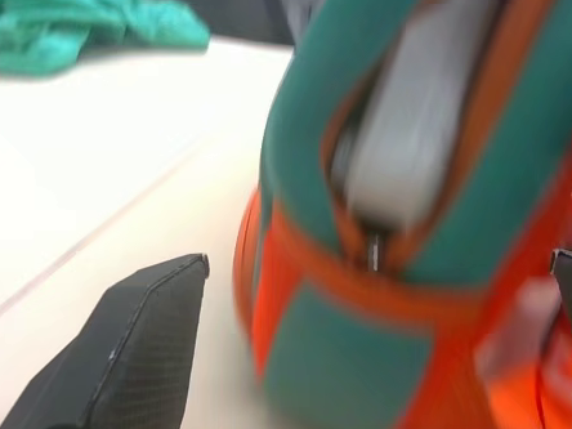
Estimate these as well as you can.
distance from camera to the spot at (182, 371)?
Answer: 86 mm.
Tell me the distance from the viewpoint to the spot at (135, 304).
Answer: 72 mm.
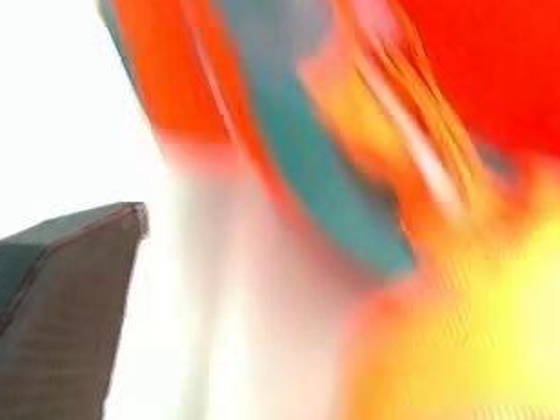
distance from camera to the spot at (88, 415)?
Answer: 85 mm.
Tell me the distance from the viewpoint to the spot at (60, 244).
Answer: 77 mm.
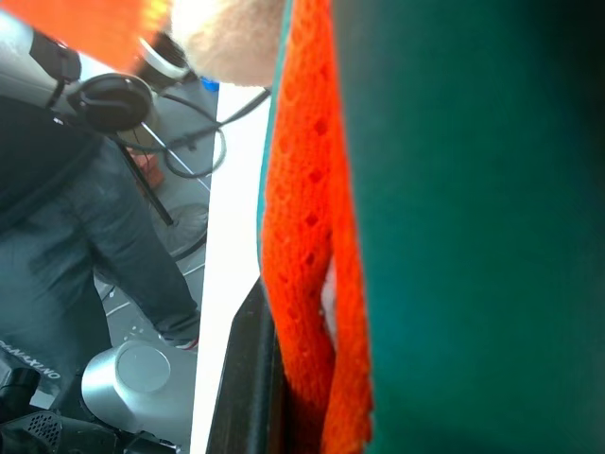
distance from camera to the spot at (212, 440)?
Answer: 56 mm.
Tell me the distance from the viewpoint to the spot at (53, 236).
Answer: 598 mm.
